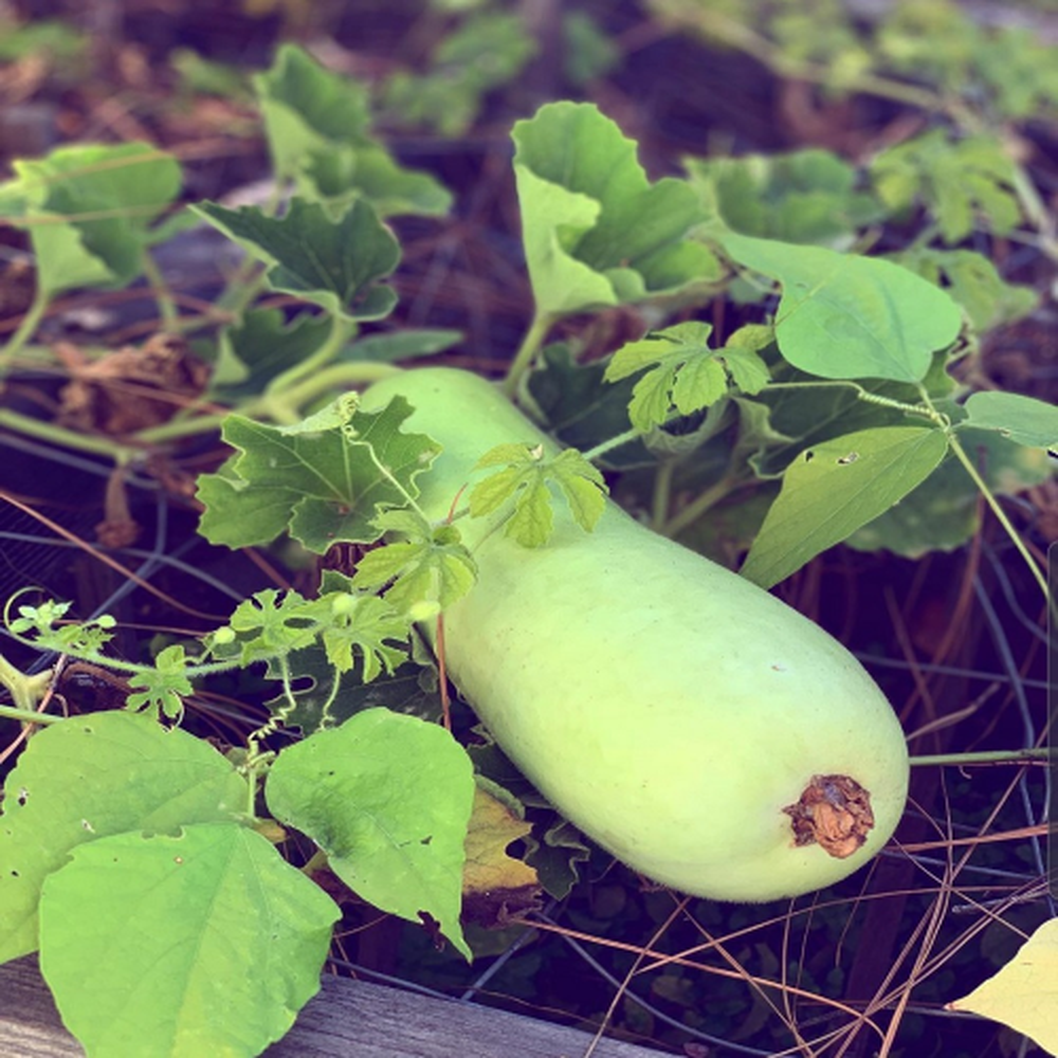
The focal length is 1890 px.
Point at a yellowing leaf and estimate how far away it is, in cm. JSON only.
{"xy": [494, 864], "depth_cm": 68.5}
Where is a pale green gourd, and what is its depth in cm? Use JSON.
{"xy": [657, 686], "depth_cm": 65.1}
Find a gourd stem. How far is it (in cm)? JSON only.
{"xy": [276, 403], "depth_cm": 89.4}
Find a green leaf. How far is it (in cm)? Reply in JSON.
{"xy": [384, 811], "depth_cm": 64.5}
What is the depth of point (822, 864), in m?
0.649
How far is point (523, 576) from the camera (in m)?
0.704
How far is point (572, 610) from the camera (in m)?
0.681
